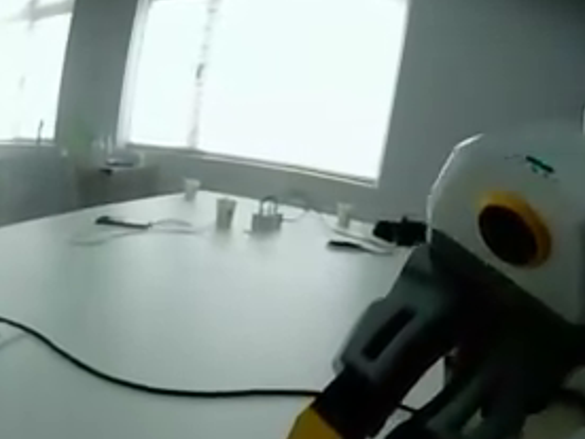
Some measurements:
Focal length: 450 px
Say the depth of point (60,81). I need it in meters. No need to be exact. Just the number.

3.25

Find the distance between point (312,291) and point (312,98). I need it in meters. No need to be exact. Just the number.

1.90

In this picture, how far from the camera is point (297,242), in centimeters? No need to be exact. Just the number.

142

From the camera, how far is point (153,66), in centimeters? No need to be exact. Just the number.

300

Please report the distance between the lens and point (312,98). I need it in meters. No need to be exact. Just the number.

2.63

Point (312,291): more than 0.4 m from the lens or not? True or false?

True.

